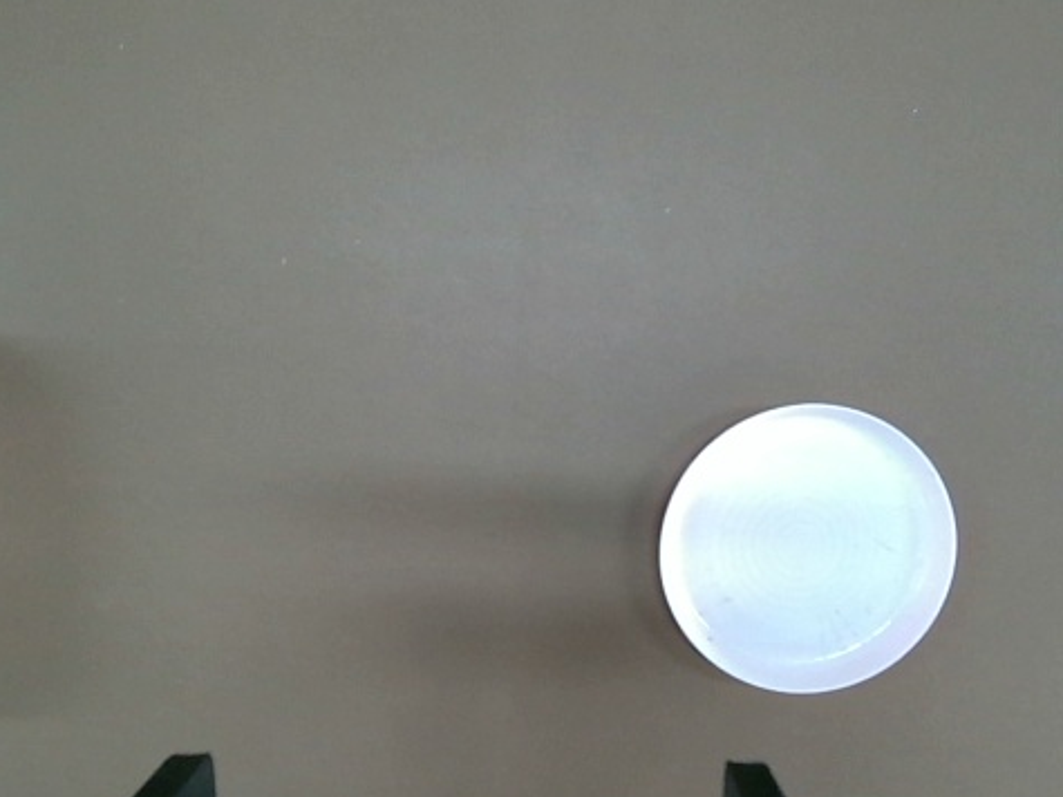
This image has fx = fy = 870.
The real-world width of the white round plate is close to 18.7 cm.
